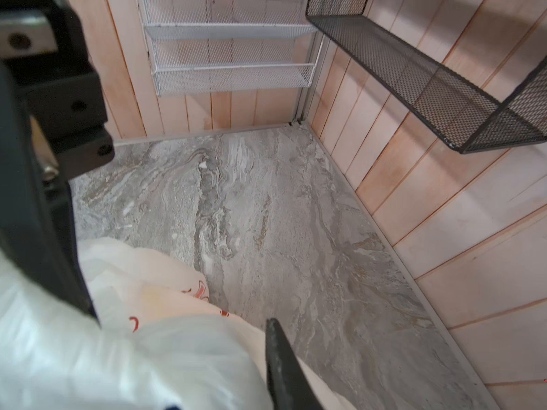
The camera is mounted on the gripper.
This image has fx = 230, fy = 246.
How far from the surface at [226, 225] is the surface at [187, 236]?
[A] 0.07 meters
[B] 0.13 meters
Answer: [A] 0.07 meters
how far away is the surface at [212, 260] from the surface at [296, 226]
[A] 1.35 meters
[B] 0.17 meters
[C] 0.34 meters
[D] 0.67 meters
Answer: [B] 0.17 meters
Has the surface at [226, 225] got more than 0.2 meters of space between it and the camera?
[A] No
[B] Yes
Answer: [B] Yes
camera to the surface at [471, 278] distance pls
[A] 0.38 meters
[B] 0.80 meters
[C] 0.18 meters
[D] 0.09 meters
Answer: [A] 0.38 meters
